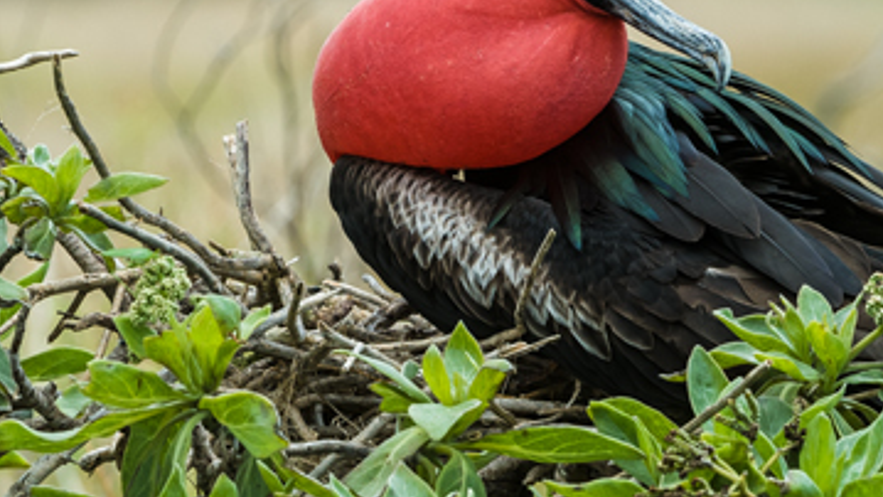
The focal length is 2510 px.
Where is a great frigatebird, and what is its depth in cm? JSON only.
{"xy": [645, 190], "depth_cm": 165.5}
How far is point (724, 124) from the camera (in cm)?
175.8
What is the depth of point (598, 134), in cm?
170.0
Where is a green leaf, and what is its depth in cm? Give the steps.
Position in the image: (557, 446)
Edge pixels: (461, 444), (638, 451)
Span in pixels = sqrt((638 - 461)**2 + (451 - 444)**2) = 177 px
Physical span ~ 9.8 cm
Depth = focal length * physical span / span in pixels = 2510 * 9.8 / 177 = 139.0 cm
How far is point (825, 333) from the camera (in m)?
1.401
